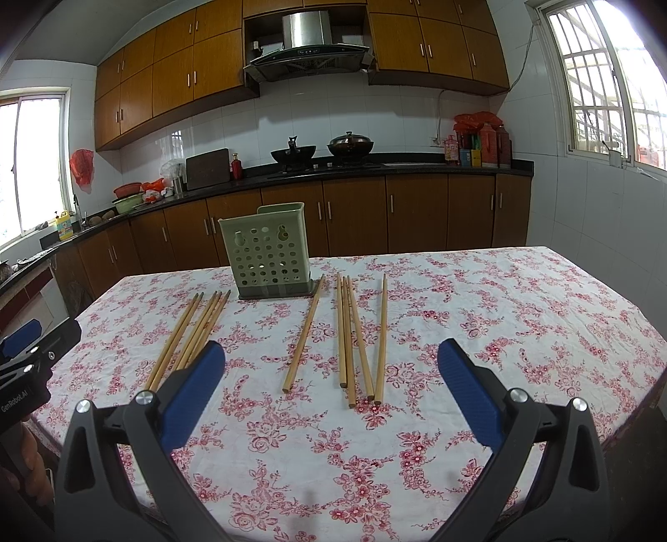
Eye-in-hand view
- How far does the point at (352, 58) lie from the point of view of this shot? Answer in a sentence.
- In camera coordinates, the point at (352, 58) has a depth of 1.327m.
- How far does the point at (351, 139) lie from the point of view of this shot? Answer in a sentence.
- In camera coordinates, the point at (351, 139) has a depth of 1.519m.
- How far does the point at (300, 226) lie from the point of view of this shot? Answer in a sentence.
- In camera coordinates, the point at (300, 226) has a depth of 0.372m.
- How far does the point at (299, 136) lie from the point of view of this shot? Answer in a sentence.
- In camera coordinates, the point at (299, 136) has a depth of 1.820m.
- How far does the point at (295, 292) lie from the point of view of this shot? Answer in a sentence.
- In camera coordinates, the point at (295, 292) has a depth of 0.422m.
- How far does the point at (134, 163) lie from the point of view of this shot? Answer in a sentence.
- In camera coordinates, the point at (134, 163) has a depth of 1.821m.
